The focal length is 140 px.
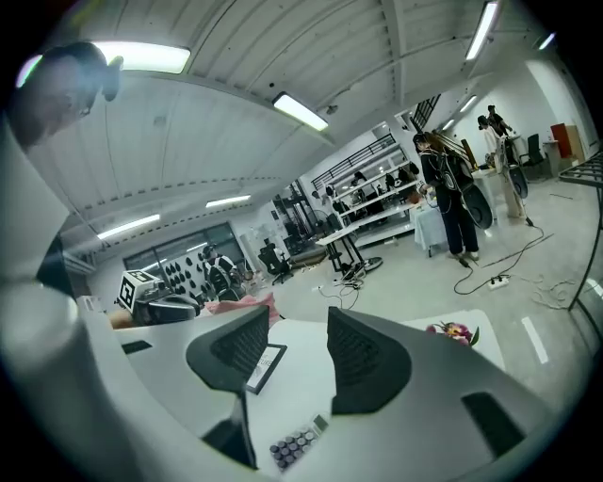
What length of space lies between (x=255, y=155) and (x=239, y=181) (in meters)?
0.972

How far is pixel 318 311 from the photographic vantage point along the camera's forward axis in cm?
192.9

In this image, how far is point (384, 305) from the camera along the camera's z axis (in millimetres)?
1413

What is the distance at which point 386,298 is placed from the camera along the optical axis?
58.52 inches

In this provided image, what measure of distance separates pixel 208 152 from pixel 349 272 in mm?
3132

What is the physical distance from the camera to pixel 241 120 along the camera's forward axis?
1610 mm

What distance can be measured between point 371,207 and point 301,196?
2.502 m

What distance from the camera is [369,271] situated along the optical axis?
226.7 cm

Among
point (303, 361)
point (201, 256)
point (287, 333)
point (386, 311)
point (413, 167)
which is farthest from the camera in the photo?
point (201, 256)

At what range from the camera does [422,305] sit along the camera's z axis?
3.603ft

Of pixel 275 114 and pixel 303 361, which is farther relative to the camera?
pixel 275 114

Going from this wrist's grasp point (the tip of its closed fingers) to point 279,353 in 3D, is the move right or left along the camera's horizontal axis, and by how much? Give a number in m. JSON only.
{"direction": "left", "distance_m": 0.077}

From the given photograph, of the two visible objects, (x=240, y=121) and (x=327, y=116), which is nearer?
(x=240, y=121)

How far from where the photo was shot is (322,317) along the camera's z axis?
1741mm

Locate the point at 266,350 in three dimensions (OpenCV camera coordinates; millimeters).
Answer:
(-144, 443, 476)

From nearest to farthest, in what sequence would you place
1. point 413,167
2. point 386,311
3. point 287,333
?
point 287,333 < point 386,311 < point 413,167

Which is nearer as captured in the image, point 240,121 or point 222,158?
point 240,121

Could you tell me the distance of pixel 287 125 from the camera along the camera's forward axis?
2.159 m

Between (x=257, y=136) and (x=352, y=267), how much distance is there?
9.451ft

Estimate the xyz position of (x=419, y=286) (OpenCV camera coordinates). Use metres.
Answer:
(1.364, 0.544, 1.339)

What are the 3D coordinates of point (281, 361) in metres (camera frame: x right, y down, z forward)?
(-0.073, 0.426, 0.404)

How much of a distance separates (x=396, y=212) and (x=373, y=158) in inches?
50.39

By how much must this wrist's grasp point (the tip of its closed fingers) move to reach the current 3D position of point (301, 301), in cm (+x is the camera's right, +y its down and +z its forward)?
(0.0, 104.9, 231.1)

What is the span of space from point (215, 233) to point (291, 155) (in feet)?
11.791

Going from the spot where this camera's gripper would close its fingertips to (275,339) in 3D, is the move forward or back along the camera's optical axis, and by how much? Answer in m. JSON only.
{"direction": "forward", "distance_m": 0.438}

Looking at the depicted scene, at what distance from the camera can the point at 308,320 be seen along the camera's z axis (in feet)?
5.975

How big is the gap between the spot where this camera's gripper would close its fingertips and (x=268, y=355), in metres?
0.526
